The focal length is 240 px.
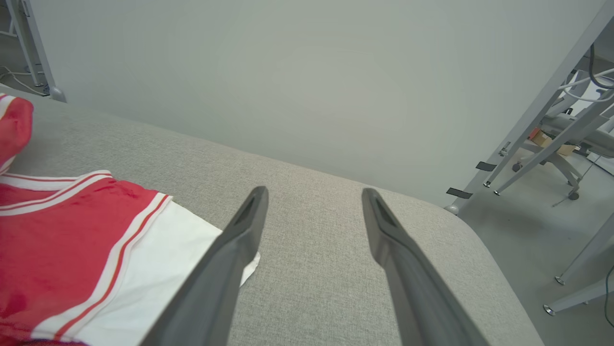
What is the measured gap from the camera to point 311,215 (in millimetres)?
307

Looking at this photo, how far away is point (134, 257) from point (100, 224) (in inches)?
2.08

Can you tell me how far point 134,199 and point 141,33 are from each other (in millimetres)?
495

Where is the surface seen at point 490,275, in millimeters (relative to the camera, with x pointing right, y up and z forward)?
(255, -141, 315)

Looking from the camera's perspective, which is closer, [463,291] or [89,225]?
[89,225]

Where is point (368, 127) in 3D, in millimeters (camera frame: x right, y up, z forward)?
(152, 110, 570)

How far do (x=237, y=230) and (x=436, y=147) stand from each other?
603mm

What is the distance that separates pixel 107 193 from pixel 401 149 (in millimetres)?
573

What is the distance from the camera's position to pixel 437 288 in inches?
2.41

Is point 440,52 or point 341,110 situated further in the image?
point 341,110

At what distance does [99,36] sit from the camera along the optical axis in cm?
54.8

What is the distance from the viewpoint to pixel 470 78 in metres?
0.473

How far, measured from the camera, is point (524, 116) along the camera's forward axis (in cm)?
49.4

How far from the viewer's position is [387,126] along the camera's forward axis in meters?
0.561

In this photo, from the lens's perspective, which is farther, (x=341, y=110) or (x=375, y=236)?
(x=341, y=110)

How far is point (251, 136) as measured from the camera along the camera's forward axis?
637 millimetres

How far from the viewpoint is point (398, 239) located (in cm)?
7.6

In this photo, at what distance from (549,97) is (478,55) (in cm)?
18.6

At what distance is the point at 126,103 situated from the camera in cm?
64.3

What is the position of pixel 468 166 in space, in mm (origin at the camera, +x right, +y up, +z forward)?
(410, 16, 583)

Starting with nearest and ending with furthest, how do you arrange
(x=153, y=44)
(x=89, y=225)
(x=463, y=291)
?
(x=89, y=225) < (x=463, y=291) < (x=153, y=44)

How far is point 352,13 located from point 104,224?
50.8 centimetres

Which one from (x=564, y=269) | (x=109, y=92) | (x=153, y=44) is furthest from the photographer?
(x=564, y=269)
